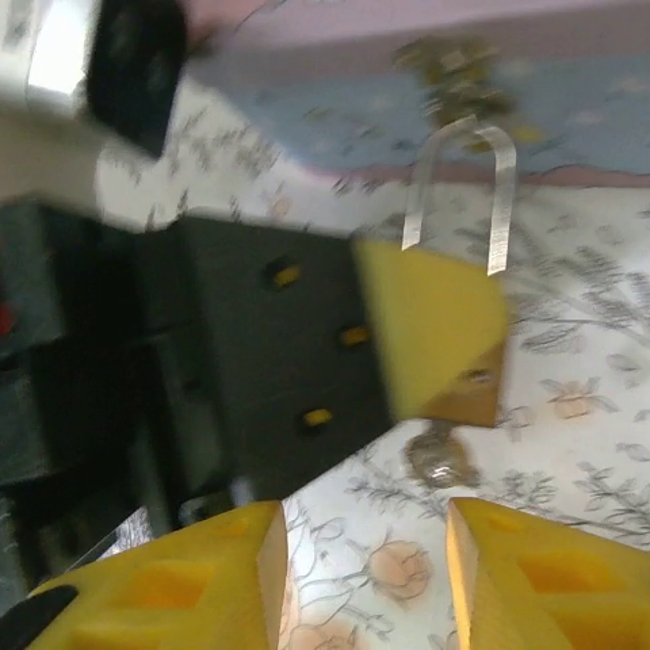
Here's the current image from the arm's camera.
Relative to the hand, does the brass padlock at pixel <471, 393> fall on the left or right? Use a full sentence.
From the hand's current position, the brass padlock at pixel <471, 393> is to the right.
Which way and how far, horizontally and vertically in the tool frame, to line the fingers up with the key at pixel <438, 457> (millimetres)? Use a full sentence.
The sideways and vertical offset from the gripper's axis to the key at pixel <438, 457> is 23 millimetres right and 31 millimetres down.
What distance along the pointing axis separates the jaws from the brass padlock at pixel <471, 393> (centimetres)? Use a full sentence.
Only counting the approach direction, the brass padlock at pixel <471, 393> is forward of the fingertip plane by 3.3 centimetres.
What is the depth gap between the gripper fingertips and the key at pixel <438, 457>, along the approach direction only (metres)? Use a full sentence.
The approach depth from the fingertips to the key at pixel <438, 457> is about 0.057 metres.
